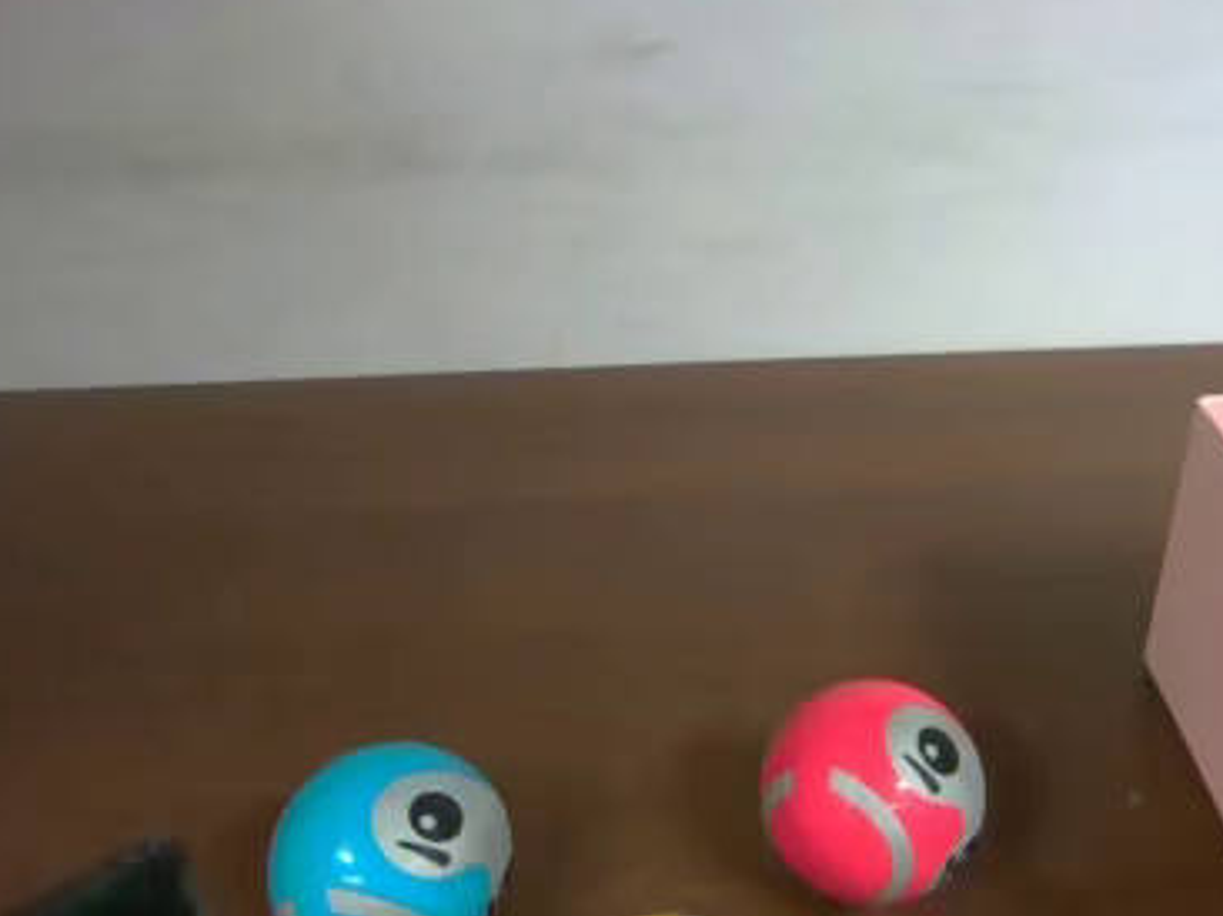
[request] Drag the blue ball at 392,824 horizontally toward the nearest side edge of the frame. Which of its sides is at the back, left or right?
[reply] right
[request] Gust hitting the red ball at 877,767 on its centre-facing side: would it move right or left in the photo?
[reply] right
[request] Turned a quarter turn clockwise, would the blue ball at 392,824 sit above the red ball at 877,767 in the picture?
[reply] yes
